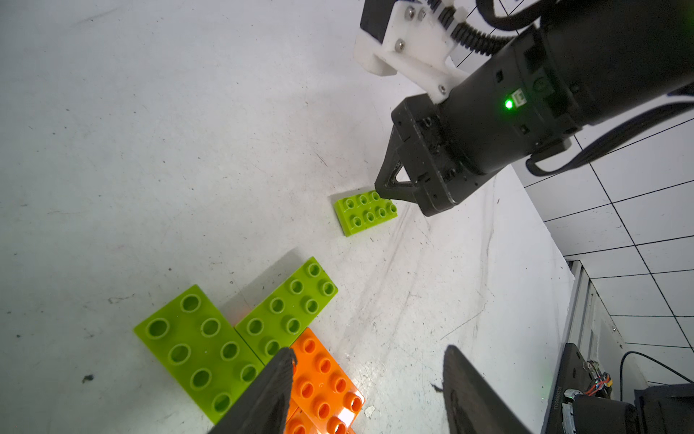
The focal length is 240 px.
How far from the spot at (616, 109) is the orange stepped stem at (323, 380) (inches)? 7.8 inches.
Using depth, how far is the spot at (149, 267) from the spot at (87, 201) (inches)? 1.8 inches.
Which of the spot at (217, 396) and the spot at (290, 17) is at the front, depth-wise? The spot at (217, 396).
the depth at the spot at (303, 339) (inches)? 6.1 inches.
For the spot at (616, 109) and the orange stepped stem at (323, 380), whose distance to the camera is larger? The orange stepped stem at (323, 380).
Please tell me the depth of the spot at (87, 201) as seen from the camera. Give it in inches. 5.3 inches.
